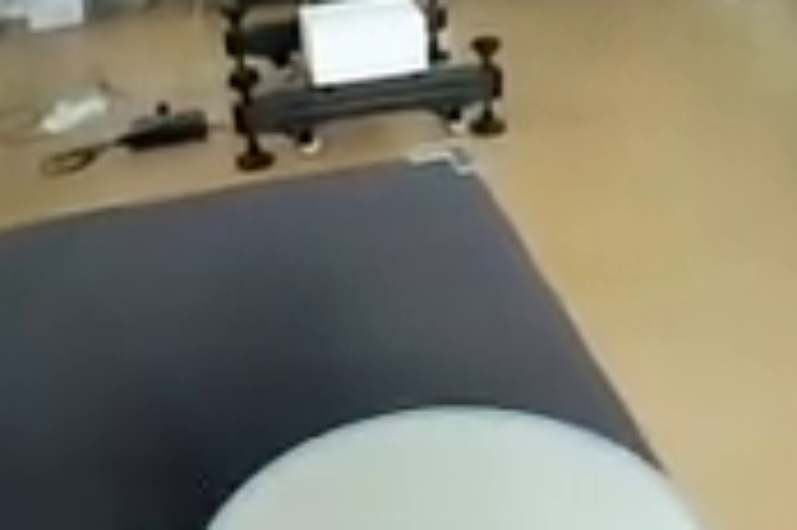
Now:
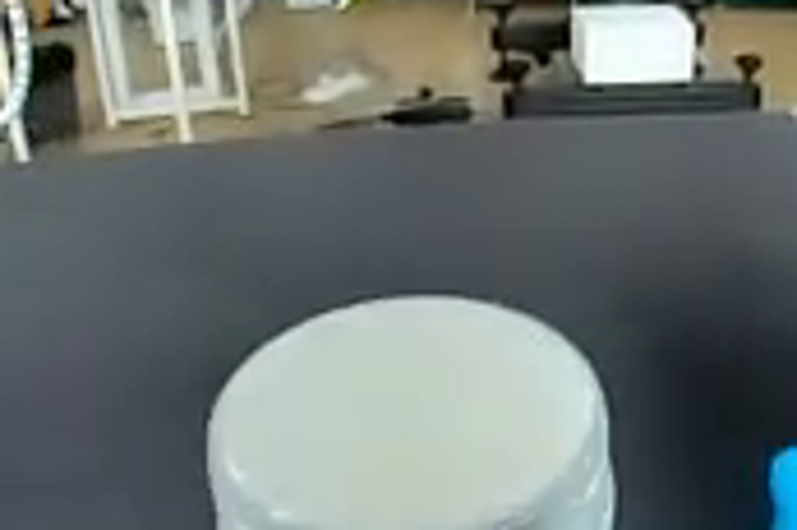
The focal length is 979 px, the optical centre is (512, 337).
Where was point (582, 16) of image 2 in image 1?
[310, 14]
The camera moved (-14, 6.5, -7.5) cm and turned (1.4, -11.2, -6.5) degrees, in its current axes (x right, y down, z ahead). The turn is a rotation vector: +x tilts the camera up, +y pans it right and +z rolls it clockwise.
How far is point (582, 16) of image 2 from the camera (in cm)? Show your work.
Same point in image 1: (310, 14)
Lens distortion: too large to triangulate
Depth by eye ~ 245.5 cm
